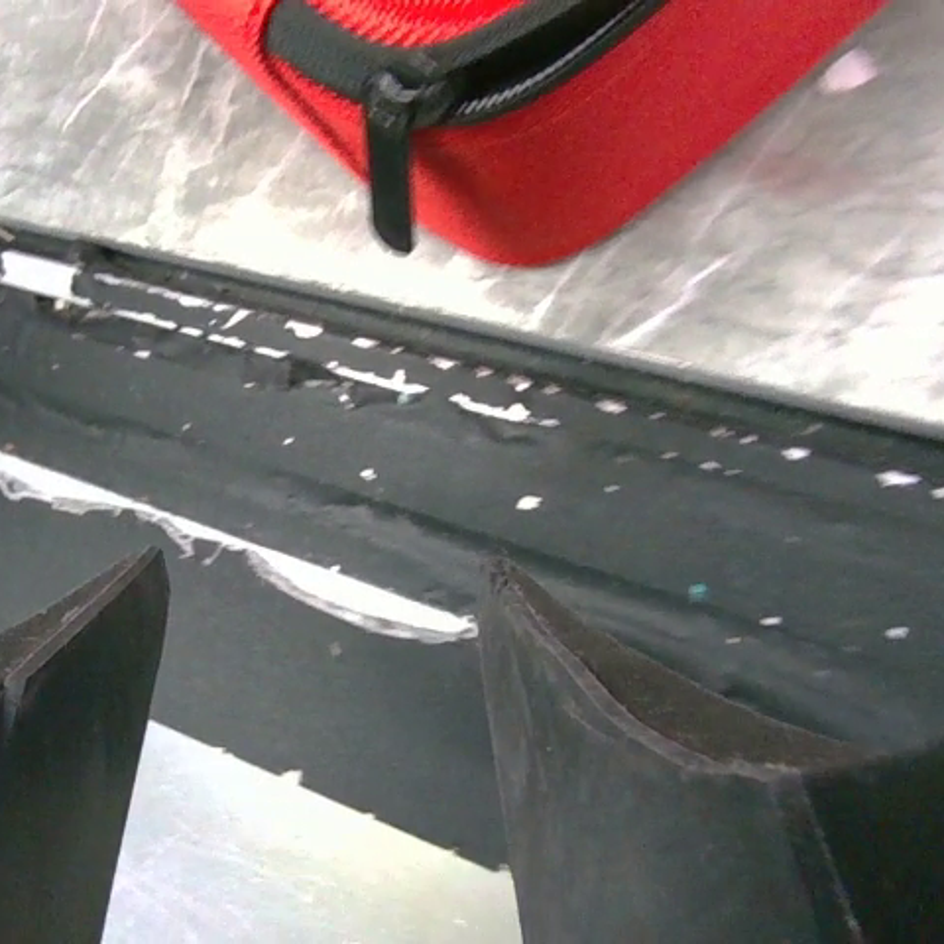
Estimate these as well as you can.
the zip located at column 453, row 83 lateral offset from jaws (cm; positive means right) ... +2.1
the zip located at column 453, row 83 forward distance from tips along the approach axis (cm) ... 4.3
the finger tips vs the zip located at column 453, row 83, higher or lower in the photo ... lower
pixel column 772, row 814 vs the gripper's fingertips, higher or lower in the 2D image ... lower
